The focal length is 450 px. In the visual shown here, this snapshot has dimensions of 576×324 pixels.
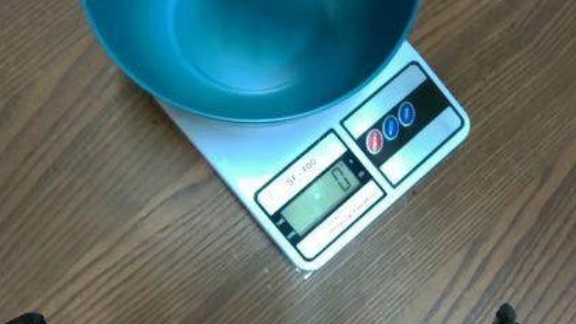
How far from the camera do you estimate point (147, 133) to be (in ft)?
0.99

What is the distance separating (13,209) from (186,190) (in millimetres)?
113

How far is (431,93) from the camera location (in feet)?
0.99

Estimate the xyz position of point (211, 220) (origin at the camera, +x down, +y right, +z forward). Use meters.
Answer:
(0.039, -0.051, 0.294)

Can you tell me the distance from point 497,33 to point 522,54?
0.02 metres

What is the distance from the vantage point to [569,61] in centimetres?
33.5

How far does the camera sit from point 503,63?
1.086ft

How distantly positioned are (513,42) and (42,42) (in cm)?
33.6

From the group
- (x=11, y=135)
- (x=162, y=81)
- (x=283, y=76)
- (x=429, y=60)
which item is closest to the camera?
(x=162, y=81)

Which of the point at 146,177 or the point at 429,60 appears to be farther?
the point at 429,60

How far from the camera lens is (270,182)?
0.28 m

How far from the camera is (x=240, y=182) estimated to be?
0.915 feet

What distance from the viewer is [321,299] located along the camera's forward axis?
0.29m

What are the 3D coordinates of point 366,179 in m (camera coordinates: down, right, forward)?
(0.011, 0.050, 0.290)

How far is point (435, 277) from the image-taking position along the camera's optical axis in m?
0.30

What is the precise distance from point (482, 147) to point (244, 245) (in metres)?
0.18

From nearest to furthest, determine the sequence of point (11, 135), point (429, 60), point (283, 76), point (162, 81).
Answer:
1. point (162, 81)
2. point (283, 76)
3. point (11, 135)
4. point (429, 60)

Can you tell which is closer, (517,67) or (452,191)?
(452,191)

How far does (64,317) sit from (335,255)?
0.18m

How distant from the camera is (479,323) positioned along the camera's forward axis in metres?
0.29

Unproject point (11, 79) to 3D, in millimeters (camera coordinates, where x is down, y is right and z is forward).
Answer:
(-56, -189, 303)

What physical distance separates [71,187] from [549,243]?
0.32m

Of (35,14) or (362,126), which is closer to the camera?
(362,126)
